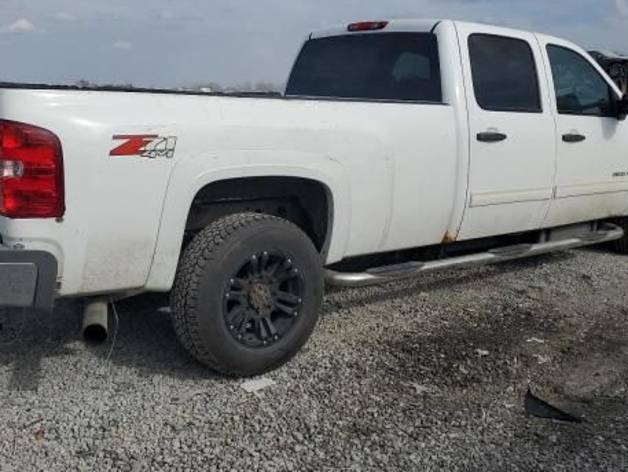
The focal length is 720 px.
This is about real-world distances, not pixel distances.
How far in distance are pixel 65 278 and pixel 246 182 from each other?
1.07 metres

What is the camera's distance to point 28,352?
4.04 m

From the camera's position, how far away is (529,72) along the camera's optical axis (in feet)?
16.5

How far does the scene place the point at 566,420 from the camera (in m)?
3.43

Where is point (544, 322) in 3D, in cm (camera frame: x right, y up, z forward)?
(154, -58, 483)

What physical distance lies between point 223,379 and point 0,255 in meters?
1.31

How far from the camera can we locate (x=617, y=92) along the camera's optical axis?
227 inches

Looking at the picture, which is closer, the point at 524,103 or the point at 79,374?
the point at 79,374

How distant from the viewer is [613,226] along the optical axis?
6.24 meters

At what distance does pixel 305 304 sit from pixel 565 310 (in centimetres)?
225

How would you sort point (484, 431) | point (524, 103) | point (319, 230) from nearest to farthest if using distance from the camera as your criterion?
1. point (484, 431)
2. point (319, 230)
3. point (524, 103)

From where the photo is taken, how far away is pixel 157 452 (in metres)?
3.03

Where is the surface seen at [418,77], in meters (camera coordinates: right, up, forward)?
(0.68, 1.04, 4.66)

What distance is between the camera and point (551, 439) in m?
3.24

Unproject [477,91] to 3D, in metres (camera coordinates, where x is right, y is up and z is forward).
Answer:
(1.05, 0.93, 4.59)

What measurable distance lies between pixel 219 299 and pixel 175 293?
0.22 m

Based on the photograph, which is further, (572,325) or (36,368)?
(572,325)

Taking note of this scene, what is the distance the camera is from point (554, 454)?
310 centimetres

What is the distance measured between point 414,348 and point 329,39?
246 cm

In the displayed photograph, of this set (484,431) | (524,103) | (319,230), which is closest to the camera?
(484,431)

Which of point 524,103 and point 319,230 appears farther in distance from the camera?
point 524,103

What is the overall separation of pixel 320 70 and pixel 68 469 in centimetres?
344

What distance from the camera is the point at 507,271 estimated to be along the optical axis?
607 cm
